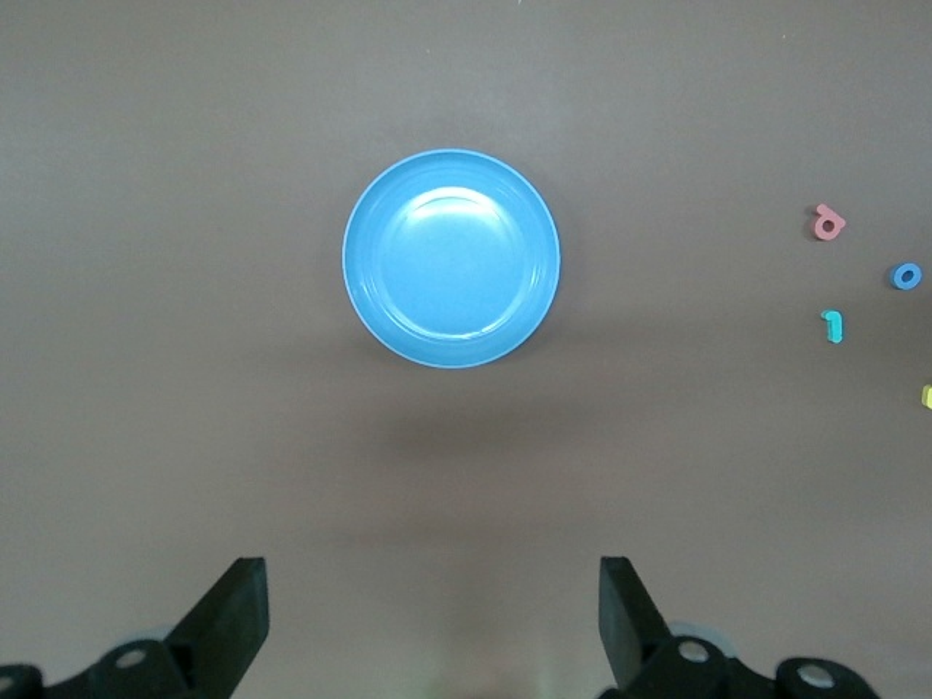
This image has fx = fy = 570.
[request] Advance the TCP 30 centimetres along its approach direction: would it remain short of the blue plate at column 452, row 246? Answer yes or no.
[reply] yes
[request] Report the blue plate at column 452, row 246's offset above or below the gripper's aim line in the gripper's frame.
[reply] up: 13.1 centimetres
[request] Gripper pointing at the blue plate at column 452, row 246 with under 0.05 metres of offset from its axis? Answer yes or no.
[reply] no
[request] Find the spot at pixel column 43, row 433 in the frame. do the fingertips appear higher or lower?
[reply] lower
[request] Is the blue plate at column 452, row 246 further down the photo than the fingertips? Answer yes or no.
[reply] no
